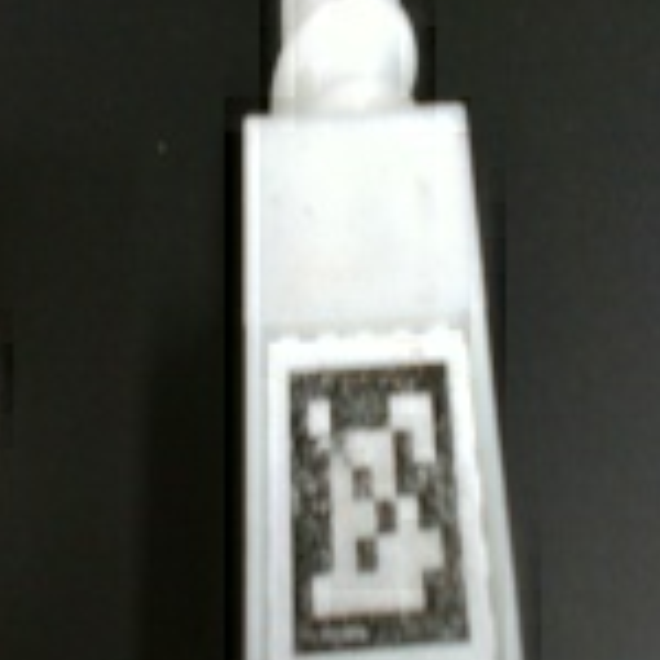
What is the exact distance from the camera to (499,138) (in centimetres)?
13.4

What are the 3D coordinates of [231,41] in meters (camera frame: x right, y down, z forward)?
(-0.019, -0.031, 0.136)

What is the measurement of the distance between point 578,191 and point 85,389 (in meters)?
0.091

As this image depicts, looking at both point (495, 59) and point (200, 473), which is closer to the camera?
point (200, 473)

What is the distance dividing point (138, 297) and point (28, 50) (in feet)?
0.123

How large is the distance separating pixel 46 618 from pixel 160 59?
0.062 metres

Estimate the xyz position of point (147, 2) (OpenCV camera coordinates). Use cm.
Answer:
(-3.5, -3.6, 13.7)

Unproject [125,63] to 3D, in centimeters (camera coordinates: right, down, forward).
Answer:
(-3.8, -2.8, 13.2)

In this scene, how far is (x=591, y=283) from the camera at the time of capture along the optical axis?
126 millimetres

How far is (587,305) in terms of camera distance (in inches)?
4.92

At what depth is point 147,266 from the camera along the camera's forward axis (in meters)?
0.120

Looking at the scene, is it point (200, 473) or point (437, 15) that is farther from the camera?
point (437, 15)

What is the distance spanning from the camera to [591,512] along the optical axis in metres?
0.114

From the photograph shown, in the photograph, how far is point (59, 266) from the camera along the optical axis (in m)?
0.119

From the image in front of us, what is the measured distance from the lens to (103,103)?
12.9cm

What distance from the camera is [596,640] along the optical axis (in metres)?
0.108

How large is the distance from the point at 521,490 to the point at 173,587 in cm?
5.6

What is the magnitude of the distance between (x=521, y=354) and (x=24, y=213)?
87 mm

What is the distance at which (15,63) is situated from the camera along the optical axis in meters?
0.130
